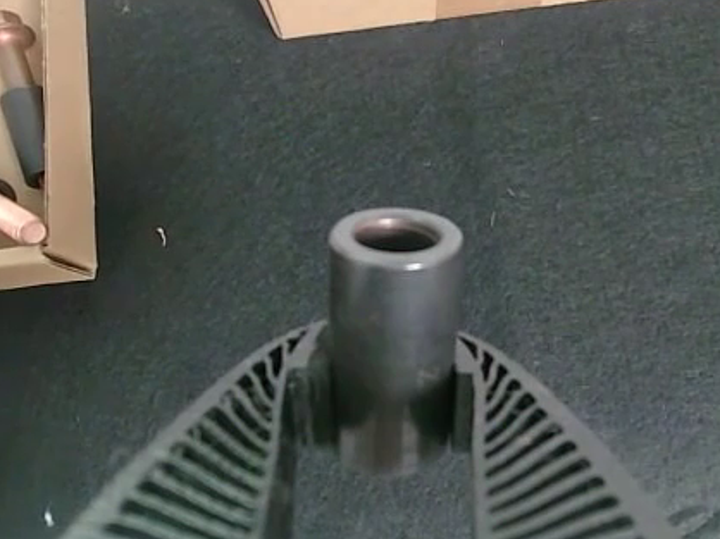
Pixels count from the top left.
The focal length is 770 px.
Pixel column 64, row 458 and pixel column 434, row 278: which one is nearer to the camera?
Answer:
Pixel column 434, row 278
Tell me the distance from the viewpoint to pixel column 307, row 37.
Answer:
0.301 m
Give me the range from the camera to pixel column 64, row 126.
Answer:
0.276 m
